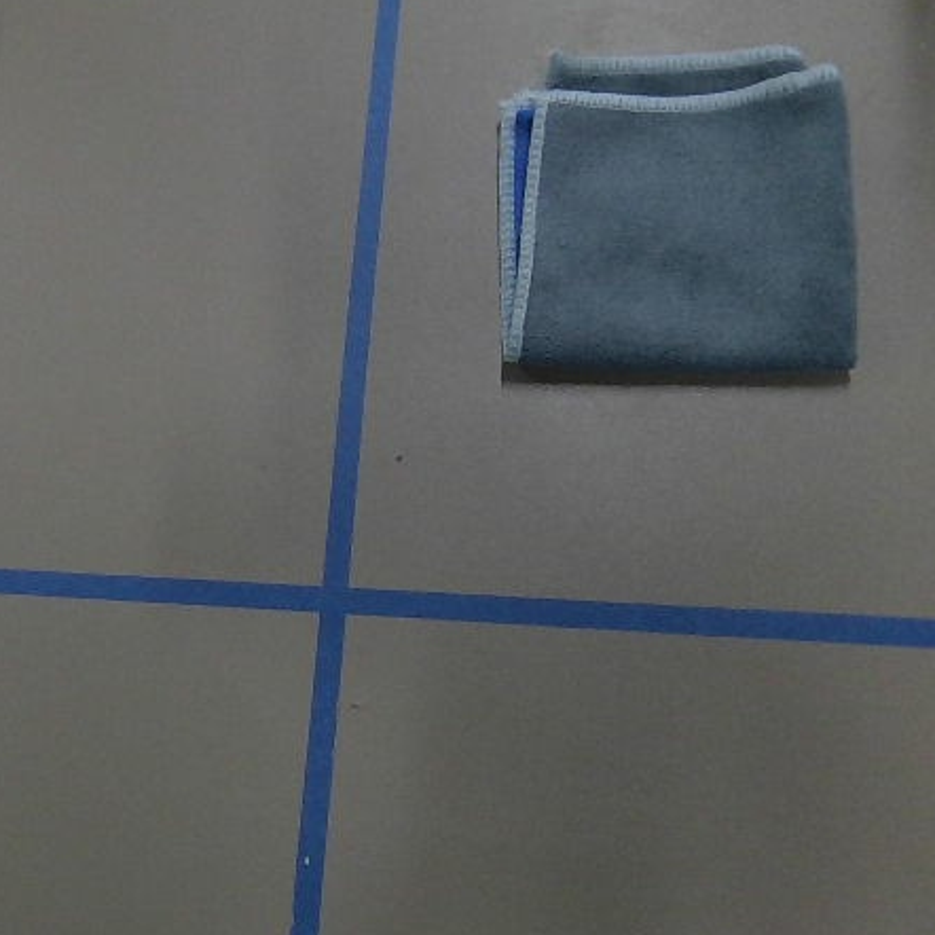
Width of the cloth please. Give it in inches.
The cloth: about 5.1 in.
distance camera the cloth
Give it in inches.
Somewhere near 14.7 in.
